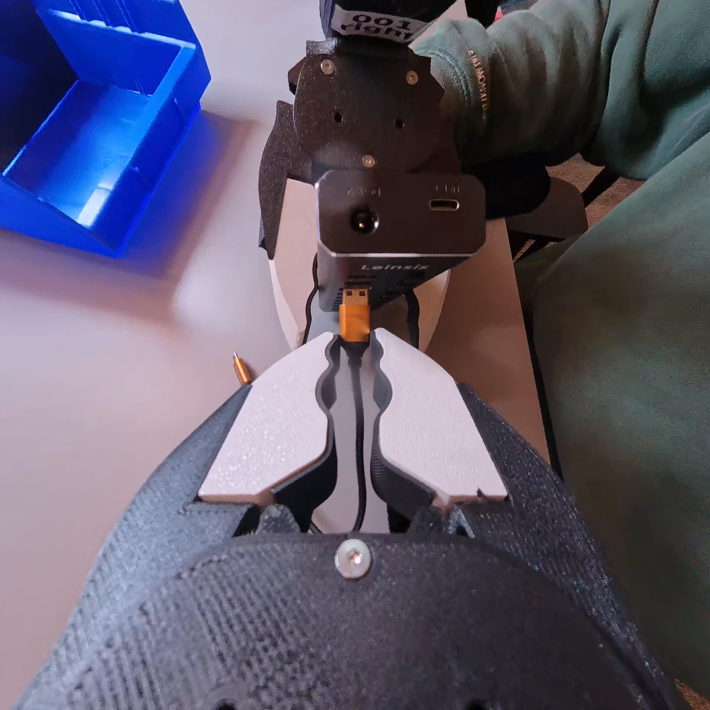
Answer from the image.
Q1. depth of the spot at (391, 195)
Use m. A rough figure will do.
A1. Approximately 0.09m.

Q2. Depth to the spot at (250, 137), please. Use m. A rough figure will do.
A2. Approximately 0.31m.

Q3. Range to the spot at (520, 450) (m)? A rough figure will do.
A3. Approximately 0.07m.

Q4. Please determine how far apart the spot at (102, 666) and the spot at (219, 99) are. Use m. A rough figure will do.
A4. Approximately 0.43m.

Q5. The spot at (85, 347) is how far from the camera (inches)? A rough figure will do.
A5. Approximately 9in.

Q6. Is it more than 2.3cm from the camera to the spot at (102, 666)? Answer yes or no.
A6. Yes.

